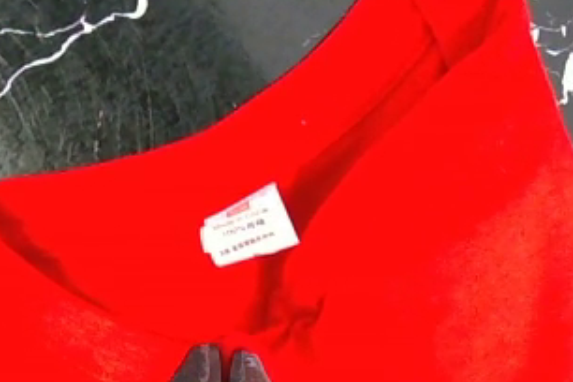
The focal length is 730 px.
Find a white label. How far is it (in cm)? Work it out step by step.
Location: (248, 229)
Edges: (203, 248), (287, 212)
Span in pixels = √((287 - 203)² + (248 - 212)²) = 91 px
True span ≈ 2.7 cm
Depth = focal length · true span / span in pixels = 730 · 2.7 / 91 = 21.7 cm
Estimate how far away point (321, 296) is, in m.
0.238
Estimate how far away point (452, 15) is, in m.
0.225
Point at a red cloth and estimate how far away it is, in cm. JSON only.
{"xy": [452, 308], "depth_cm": 24.3}
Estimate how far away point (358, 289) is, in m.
0.237
